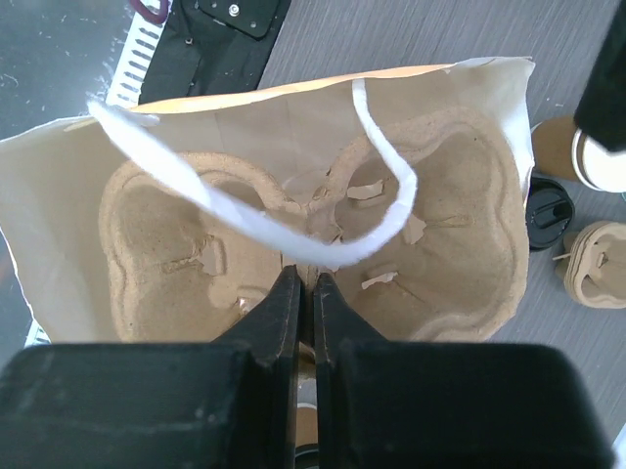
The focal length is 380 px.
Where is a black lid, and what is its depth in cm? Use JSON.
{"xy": [551, 210], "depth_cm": 44.2}
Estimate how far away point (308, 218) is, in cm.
12.7
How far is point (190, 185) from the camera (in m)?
0.145
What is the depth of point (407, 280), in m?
0.186
